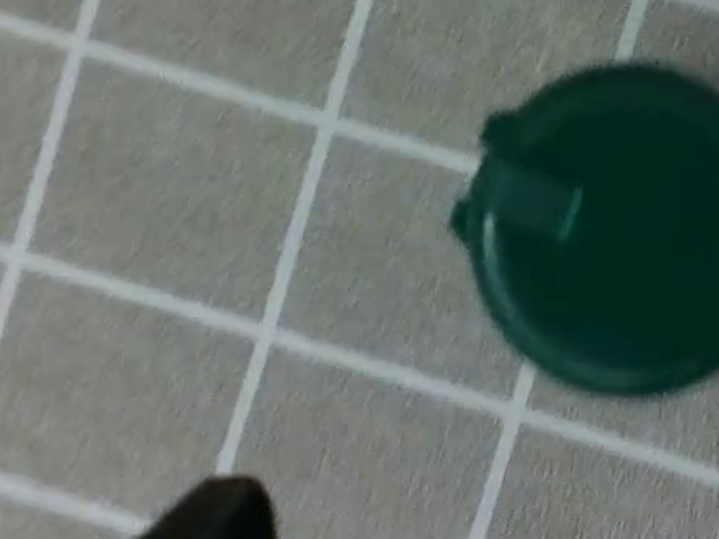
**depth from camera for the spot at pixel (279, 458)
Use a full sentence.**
From where the picture was taken, the spot at pixel (279, 458) is about 28.3 cm away.

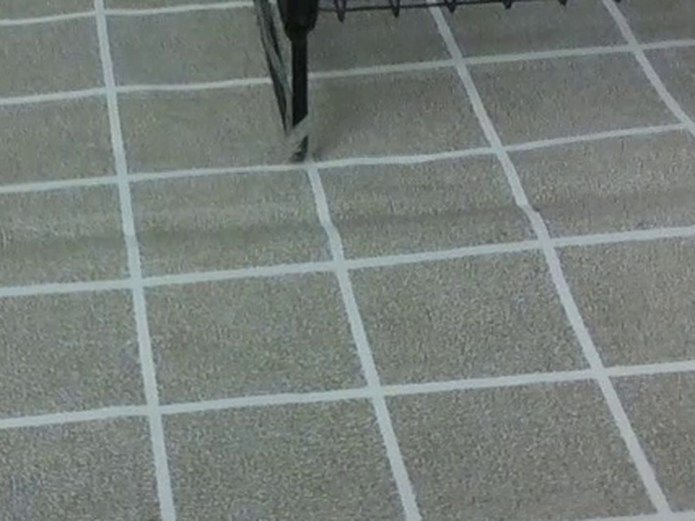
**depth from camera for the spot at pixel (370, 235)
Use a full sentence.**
From where the picture was taken, the spot at pixel (370, 235) is about 35.9 cm away.

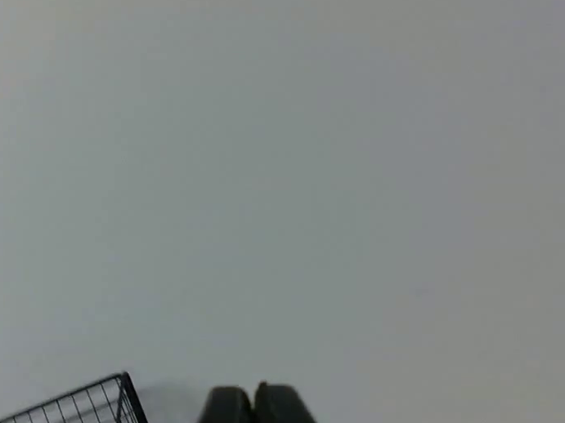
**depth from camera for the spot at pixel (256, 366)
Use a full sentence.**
From where the picture was taken, the spot at pixel (256, 366) is about 54.6 cm away.

